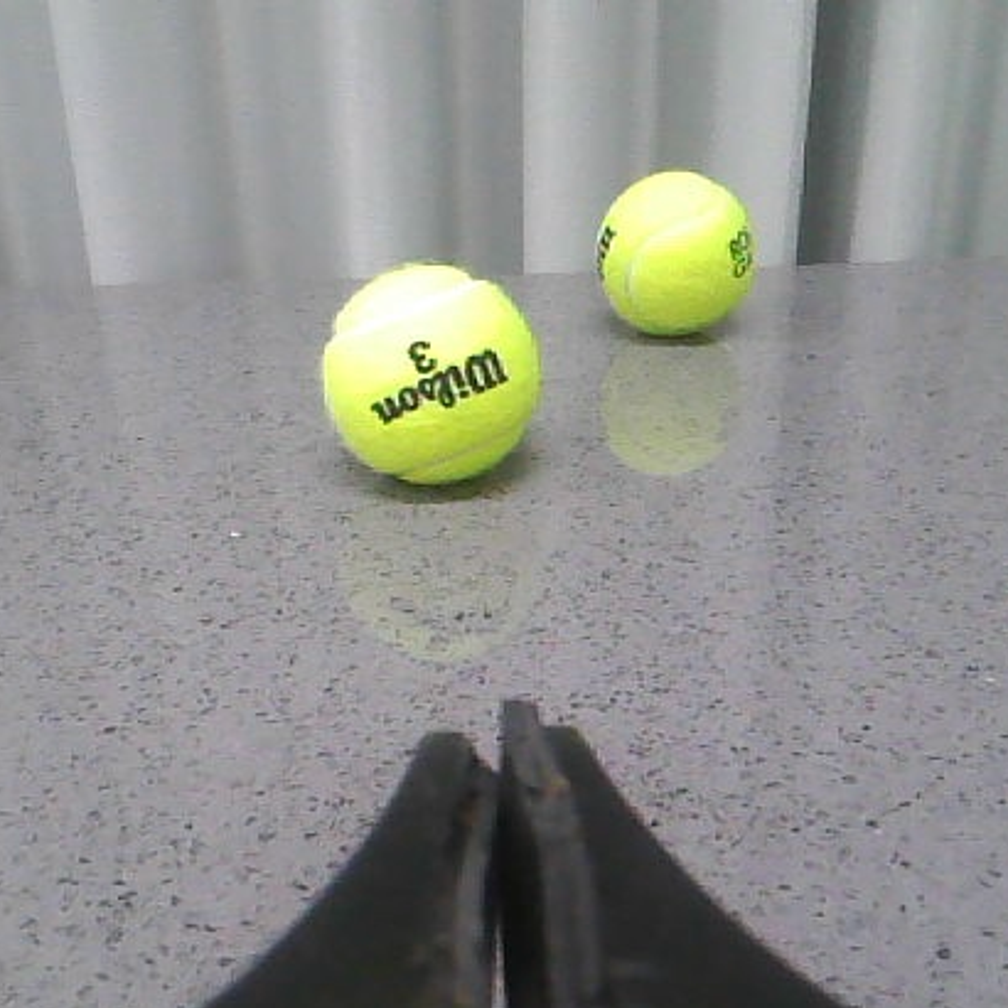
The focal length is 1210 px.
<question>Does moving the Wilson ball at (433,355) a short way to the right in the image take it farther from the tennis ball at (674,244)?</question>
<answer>no</answer>
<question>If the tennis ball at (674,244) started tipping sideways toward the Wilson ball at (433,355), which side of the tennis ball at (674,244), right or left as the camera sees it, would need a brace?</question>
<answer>left</answer>
